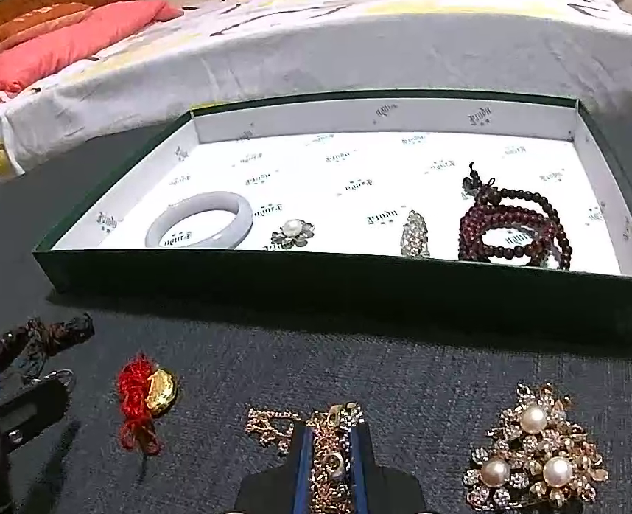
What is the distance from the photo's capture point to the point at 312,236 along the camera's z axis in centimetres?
25.0

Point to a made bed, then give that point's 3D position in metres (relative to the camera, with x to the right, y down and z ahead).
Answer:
(405, 33), at (0.098, -0.258, 0.467)

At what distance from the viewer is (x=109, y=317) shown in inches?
9.08

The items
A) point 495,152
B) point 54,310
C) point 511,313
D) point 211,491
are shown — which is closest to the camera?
point 211,491

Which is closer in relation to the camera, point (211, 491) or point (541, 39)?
point (211, 491)

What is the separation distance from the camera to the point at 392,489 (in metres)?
0.085

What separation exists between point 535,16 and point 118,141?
53.1 centimetres

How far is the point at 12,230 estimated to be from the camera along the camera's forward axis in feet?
1.265

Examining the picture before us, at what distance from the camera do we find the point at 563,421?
124 millimetres

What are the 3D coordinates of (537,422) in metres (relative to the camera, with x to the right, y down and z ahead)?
(0.071, 0.051, 0.125)

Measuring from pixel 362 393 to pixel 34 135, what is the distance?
82.8cm

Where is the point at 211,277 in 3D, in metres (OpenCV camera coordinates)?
(-0.048, 0.009, 0.205)

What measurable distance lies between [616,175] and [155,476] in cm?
26.8

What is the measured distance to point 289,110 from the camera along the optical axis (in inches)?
14.42

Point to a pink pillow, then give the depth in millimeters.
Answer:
[65, 41], 1137 millimeters

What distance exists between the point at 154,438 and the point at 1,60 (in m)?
1.429

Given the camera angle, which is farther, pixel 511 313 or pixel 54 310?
pixel 54 310

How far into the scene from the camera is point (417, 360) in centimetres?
17.3

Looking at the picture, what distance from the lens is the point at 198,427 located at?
16.5cm
